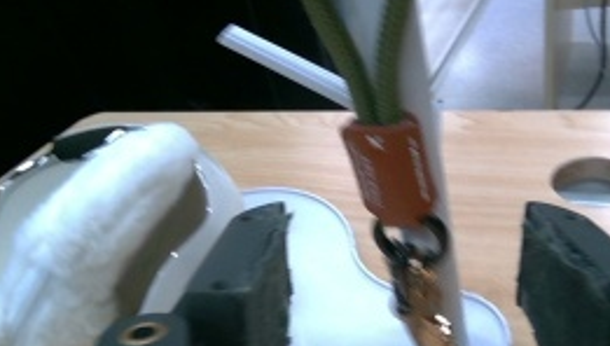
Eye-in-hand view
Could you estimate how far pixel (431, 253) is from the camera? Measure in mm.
169
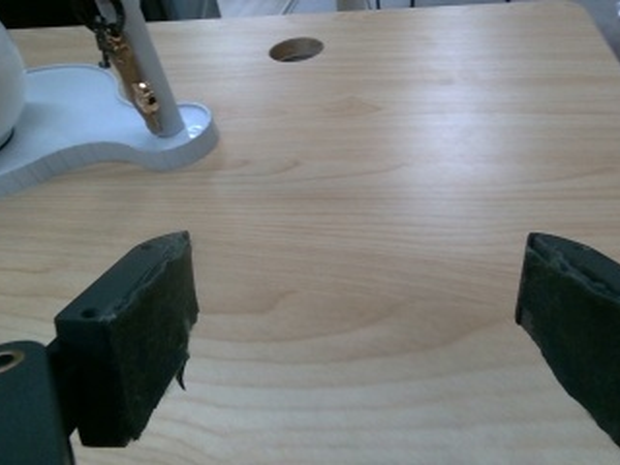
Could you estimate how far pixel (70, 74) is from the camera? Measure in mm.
368
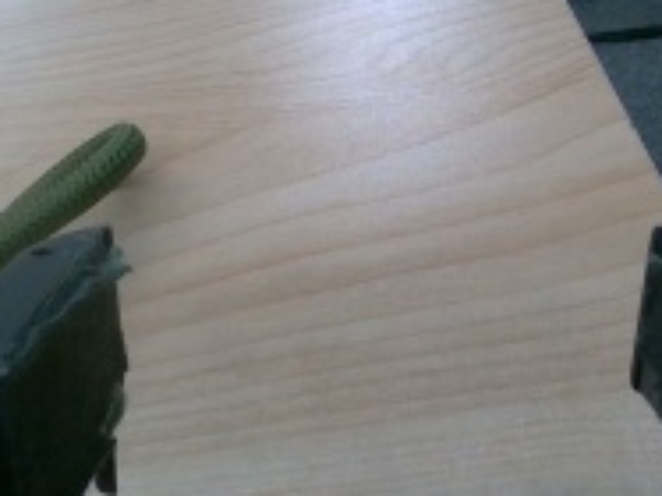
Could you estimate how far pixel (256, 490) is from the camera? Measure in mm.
130
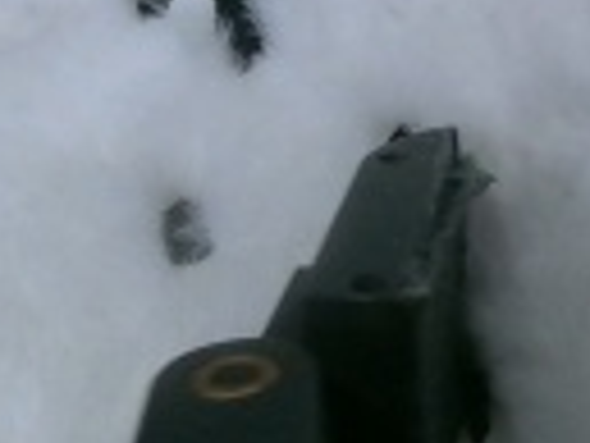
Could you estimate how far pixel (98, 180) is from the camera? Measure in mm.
112
